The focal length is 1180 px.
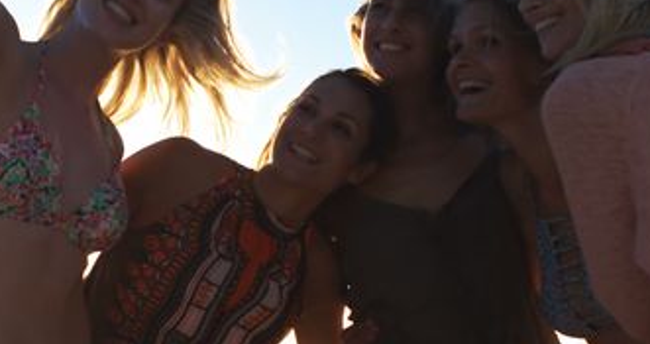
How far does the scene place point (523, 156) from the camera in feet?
14.4

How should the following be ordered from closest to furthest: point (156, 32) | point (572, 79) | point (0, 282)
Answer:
1. point (572, 79)
2. point (0, 282)
3. point (156, 32)

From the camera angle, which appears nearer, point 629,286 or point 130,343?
point 629,286

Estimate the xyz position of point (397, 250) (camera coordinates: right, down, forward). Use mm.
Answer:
(269, 294, 4471)

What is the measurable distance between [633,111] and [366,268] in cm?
191

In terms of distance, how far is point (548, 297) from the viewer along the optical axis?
4.11 m

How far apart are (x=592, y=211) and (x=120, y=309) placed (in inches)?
88.7

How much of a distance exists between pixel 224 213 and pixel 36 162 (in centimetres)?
120

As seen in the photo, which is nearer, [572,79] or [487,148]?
[572,79]

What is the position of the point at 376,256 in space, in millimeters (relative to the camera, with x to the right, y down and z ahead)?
(191, 319, 4510)

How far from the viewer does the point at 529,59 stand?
443 cm

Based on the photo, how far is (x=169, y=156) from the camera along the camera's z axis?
489cm

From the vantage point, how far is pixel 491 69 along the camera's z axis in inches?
173

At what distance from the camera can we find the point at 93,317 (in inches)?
183

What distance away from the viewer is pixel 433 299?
4420 millimetres

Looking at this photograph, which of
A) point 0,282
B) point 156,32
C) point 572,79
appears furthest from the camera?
point 156,32

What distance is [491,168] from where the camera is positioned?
4.60 metres

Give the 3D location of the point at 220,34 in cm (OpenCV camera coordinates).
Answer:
(-43, -57, 490)

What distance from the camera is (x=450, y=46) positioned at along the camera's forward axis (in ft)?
14.9

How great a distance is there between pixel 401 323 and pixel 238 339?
2.26ft

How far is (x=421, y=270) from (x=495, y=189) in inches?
16.8

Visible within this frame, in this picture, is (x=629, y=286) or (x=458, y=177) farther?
(x=458, y=177)

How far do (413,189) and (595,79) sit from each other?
1.83 metres
